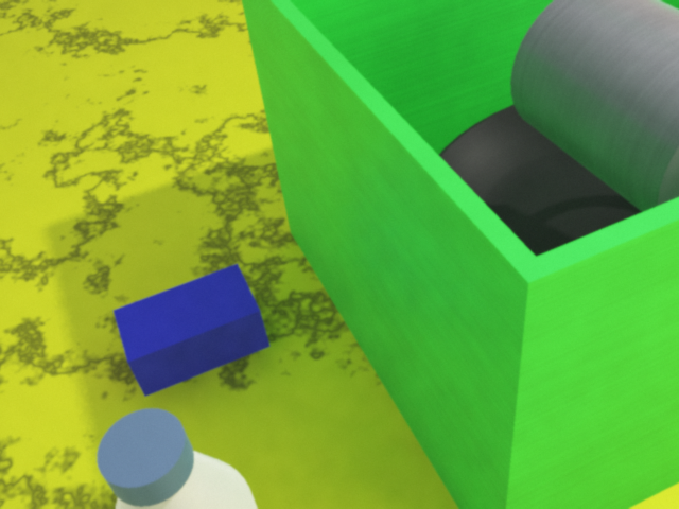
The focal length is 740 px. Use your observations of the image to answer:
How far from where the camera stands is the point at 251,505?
0.287 m

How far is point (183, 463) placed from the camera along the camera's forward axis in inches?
9.71

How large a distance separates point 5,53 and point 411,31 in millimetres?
576

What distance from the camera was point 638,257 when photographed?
24.6 cm

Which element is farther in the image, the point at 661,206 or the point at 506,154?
the point at 506,154

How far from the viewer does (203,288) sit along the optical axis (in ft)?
1.641

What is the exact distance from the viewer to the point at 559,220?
1.493 ft

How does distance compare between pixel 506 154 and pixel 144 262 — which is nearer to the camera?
pixel 506 154

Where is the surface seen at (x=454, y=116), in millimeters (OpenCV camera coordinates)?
(89, -106, 571)

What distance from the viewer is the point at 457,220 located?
0.862ft

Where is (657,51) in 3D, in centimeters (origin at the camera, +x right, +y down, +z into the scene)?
(13.3, -8.5, 31.3)

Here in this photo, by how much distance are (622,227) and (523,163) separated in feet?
0.896

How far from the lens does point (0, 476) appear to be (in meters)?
0.456

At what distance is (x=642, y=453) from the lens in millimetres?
357

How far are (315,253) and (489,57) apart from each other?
19.5 cm

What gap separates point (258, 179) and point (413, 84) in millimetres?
172
